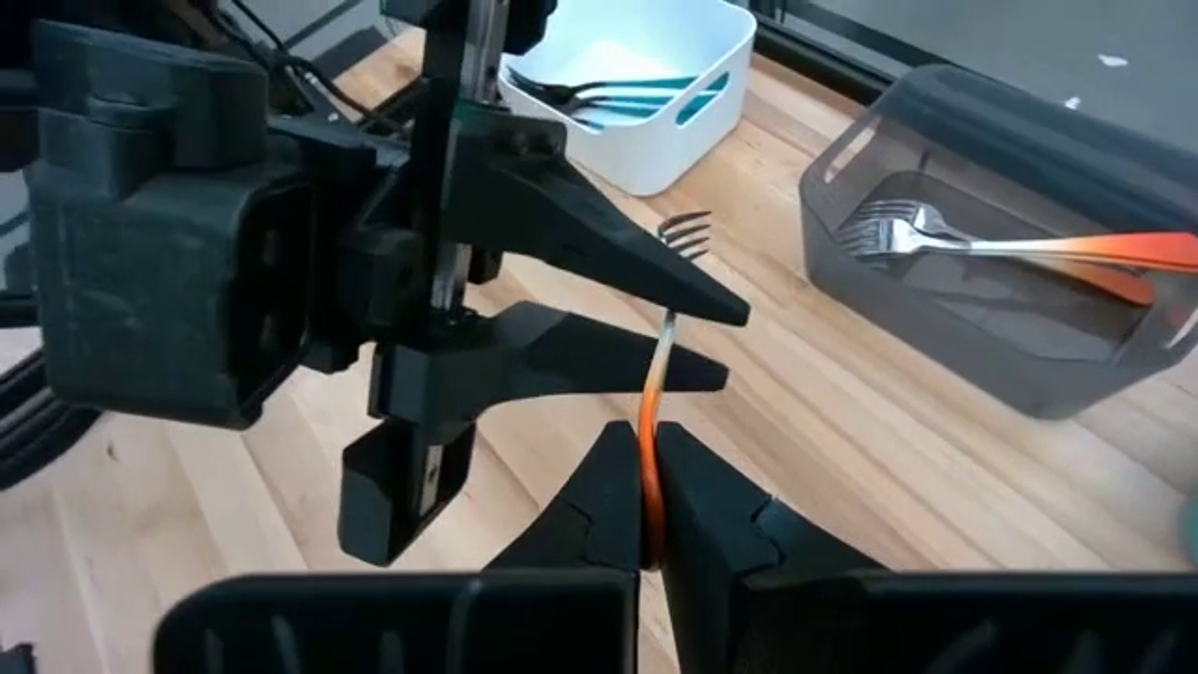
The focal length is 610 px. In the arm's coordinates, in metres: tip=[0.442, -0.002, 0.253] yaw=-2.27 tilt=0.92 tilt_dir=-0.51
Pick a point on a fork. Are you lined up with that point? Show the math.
Fork: at (1129, 287)
Where the gripper would land if lowered straight down: (727, 612)
Error right in the image ≈ 0.247 m
Error up in the image ≈ 0.165 m
Image right, in the arm's axes = (cos(yaw), sin(yaw)) = (cos(-2.27), sin(-2.27)) = (-0.644, -0.765)
Image up, in the arm's axes = (-sin(yaw), cos(yaw)) = (0.765, -0.644)
Move = error right × image right + error up × image up = 0.247 × (-0.644, -0.765) + 0.165 × (0.765, -0.644) = (-0.033, -0.295) m
Target = tip + move = (0.442, -0.002) + (-0.033, -0.295) = (0.409, -0.297) m
Distance to move = √((-0.033)² + (-0.295)²) = 0.297 m
Lined up (within 0.02 m)? 0.297 ≥ 0.02, so no
